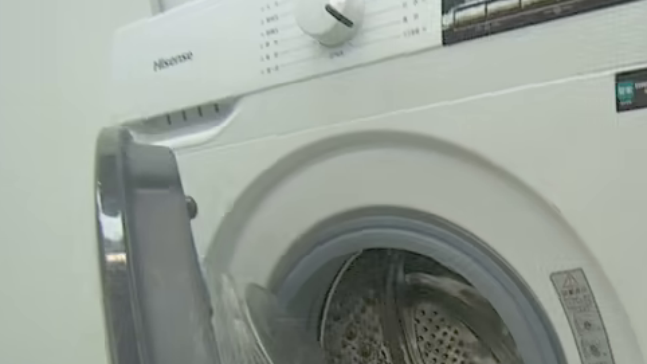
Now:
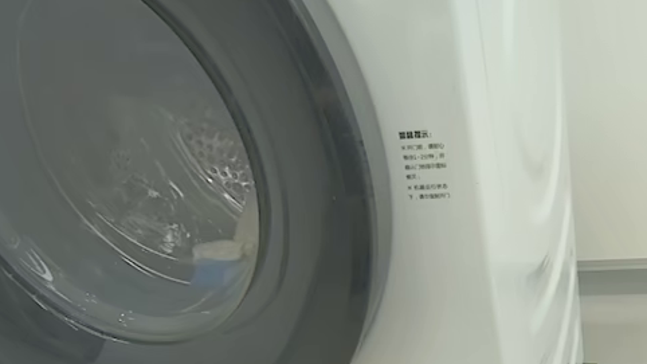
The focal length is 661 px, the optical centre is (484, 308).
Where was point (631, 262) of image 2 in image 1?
out of view
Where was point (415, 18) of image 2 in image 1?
out of view
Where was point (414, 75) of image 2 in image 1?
out of view
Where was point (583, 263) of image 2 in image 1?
out of view
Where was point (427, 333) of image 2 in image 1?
out of view
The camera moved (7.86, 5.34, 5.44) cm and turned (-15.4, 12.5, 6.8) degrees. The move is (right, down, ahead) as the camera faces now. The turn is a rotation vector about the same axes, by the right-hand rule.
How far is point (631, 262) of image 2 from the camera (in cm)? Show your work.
Same point in image 1: out of view, so can't triangulate
Depth by eye ≈ 109.0 cm
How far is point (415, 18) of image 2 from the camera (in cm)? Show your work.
Same point in image 1: out of view, so can't triangulate
Depth by eye ≈ 37.7 cm
